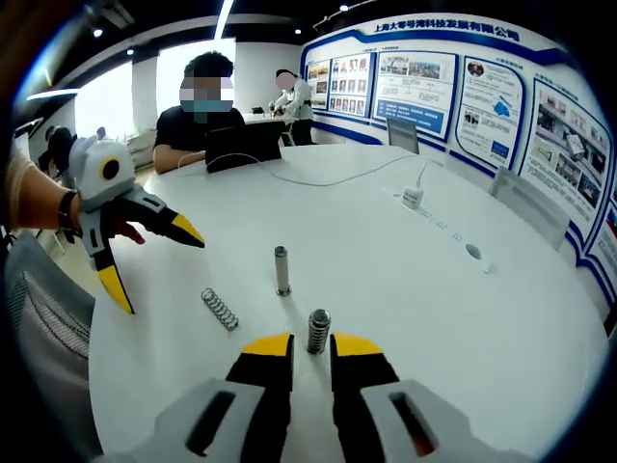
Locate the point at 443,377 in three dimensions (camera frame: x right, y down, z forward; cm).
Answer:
(12.6, 13.3, 13.0)

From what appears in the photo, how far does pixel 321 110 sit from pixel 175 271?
12.874ft

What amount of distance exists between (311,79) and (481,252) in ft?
14.26

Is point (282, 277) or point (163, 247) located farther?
point (163, 247)

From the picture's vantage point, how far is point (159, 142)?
505 mm

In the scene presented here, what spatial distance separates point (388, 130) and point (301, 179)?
5.013 ft

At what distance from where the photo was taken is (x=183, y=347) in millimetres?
142

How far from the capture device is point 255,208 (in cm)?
34.0

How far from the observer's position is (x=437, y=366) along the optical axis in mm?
141

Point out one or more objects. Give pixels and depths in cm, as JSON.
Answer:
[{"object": "sprung pin", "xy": [319, 331], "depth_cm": 12.7}]

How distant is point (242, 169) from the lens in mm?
503

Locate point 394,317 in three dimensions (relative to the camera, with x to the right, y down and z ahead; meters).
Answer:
(0.086, 0.083, 0.190)

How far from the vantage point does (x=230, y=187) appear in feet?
1.33

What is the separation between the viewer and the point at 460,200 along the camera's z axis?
0.47m

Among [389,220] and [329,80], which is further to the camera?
[329,80]

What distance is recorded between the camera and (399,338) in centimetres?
17.0

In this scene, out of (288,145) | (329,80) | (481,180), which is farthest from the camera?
(329,80)

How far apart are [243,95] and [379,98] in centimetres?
263.0
